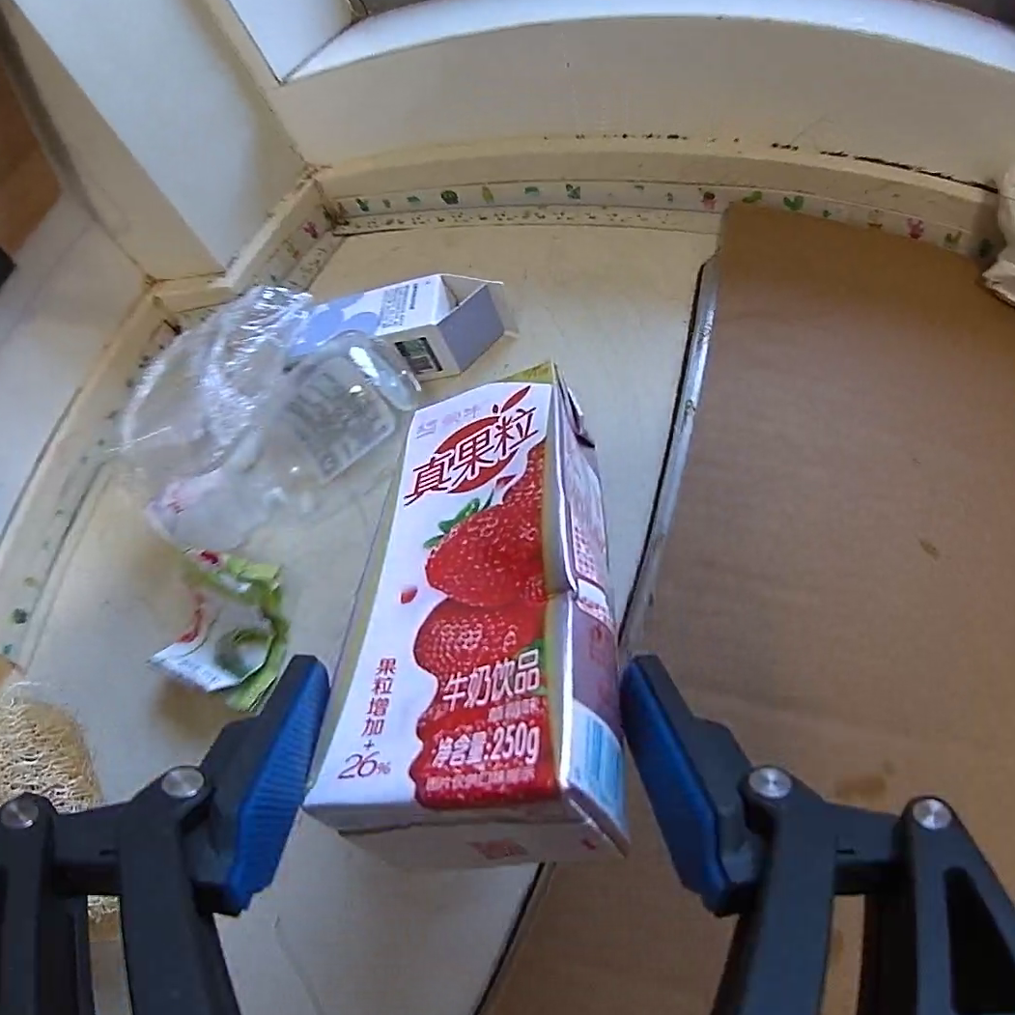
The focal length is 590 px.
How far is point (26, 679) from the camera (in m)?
0.28
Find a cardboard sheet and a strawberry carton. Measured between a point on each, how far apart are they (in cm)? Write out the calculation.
Cardboard sheet: pixel (860, 580), depth ≈ 16.7 cm
Strawberry carton: pixel (474, 733), depth ≈ 9.2 cm
Difference in the image plane ≈ 13.0 cm
Depth difference = 16.7 - 9.2 = 7.5 cm
Straight-line distance = √(difference in the image plane² + depth difference²) = √(13.0² + 7.5²) = 15.0 cm
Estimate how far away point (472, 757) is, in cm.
8.9
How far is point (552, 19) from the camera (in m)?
0.21
